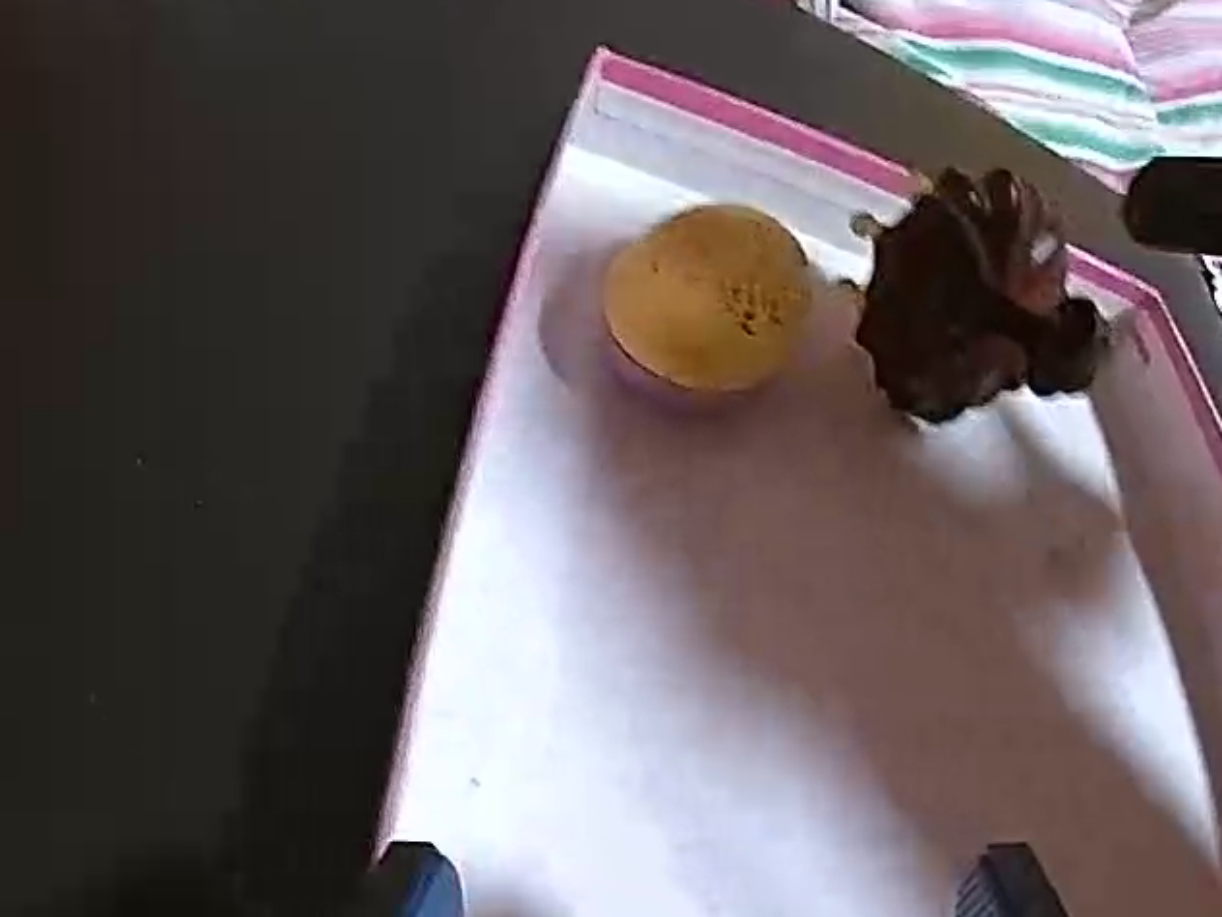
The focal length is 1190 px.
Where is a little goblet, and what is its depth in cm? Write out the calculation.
Pixel: (977, 320)
Edges: (913, 198), (1010, 392)
Apparent size = √((1010 - 913)² + (392 - 198)²) = 217 px
Actual size ≈ 5.1 cm
Distance = focal length × actual size / apparent size = 1190 × 5.1 / 217 = 28.0 cm
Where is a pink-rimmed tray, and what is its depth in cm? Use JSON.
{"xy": [863, 749], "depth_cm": 21.5}
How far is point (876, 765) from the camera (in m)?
0.21
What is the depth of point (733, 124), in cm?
31.8
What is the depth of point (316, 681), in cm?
18.3
